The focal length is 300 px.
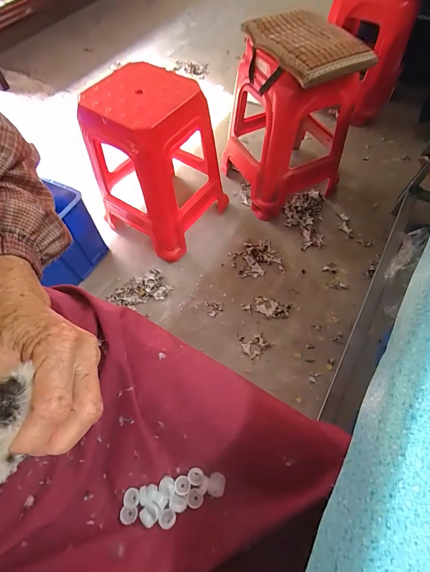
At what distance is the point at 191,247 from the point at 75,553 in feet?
3.283

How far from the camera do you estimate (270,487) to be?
28.9 centimetres

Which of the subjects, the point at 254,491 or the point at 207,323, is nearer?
the point at 254,491

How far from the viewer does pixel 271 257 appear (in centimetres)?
116.6

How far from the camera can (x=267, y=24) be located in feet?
3.229

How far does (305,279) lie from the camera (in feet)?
3.680

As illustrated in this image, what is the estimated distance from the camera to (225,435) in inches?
12.12

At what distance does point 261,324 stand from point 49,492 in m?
0.813

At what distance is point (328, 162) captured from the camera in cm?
114.4

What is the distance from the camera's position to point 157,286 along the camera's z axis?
43.14 inches

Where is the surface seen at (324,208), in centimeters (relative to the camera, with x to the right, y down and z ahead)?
(45.8, -32.7, 126.6)

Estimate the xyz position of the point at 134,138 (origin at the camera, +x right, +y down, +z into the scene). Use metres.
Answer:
(-0.226, -0.413, 0.845)

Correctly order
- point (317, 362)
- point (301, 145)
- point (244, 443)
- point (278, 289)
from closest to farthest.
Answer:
point (244, 443) → point (317, 362) → point (278, 289) → point (301, 145)

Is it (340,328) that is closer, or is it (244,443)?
(244,443)

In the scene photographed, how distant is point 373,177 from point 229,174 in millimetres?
670

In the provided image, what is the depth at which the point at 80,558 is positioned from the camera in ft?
0.849

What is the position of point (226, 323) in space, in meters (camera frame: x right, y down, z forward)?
(0.041, 0.128, 1.039)

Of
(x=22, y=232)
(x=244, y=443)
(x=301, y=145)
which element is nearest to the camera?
(x=22, y=232)

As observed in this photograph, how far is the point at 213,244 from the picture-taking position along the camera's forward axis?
3.918ft

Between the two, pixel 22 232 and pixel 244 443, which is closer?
pixel 22 232

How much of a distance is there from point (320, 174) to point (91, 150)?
0.835 metres

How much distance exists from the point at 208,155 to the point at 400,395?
1065mm

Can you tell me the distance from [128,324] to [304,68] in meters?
0.892
